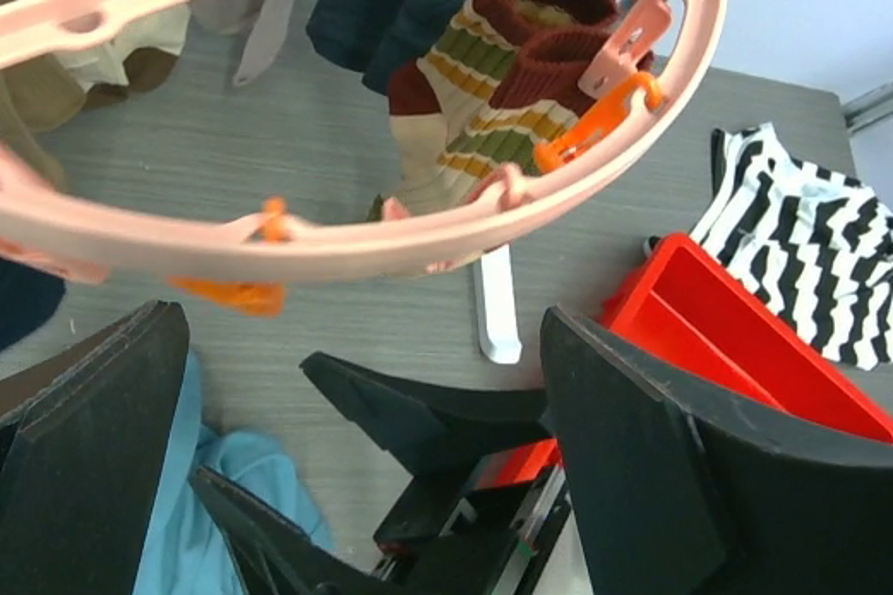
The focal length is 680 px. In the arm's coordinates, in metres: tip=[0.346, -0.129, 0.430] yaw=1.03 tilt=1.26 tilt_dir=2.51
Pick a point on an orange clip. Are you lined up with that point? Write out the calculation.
Orange clip: pixel (607, 114)
Going straight down, the gripper lands at: (219, 449)
Gap right in the image ~ 0.077 m
Gap up in the image ~ 0.071 m
Image right, in the arm's axes = (cos(yaw), sin(yaw)) = (cos(1.03), sin(1.03)) = (0.515, 0.857)
Image up, in the arm's axes = (-sin(yaw), cos(yaw)) = (-0.857, 0.515)
Move = gap right * image right + gap up * image up = 0.077 * (0.515, 0.857) + 0.071 * (-0.857, 0.515) = (-0.021, 0.103) m
Goal = tip + move = (0.346, -0.129) + (-0.021, 0.103) = (0.325, -0.026) m
Distance to move = sqrt((-0.021)**2 + 0.103**2) = 0.105 m
Lined up (within 0.02 m)? 0.105 >= 0.02, so no
